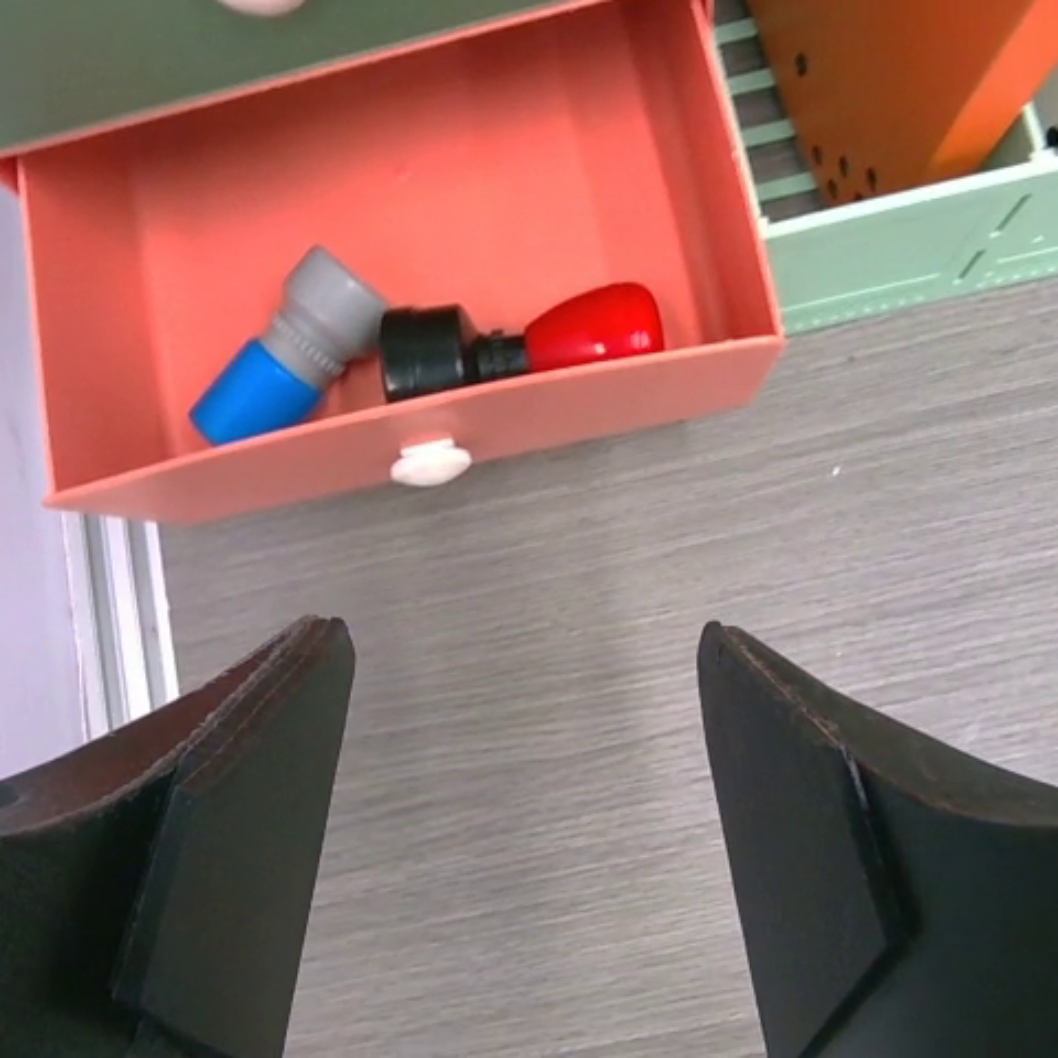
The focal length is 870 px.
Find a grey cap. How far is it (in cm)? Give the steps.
Position in the image: (325, 325)
Opposite edges: (284, 365), (358, 278)
Size in the image = √((358 - 284)² + (365 - 278)²) = 114 px
Actual size ≈ 3.3 cm
Distance = focal length · actual size / size in the image = 870 · 3.3 / 114 = 25.2 cm
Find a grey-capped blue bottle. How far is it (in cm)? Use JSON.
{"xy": [276, 380], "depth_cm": 24.6}
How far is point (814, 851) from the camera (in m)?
0.089
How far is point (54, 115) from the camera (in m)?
0.202
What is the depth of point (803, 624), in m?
0.316
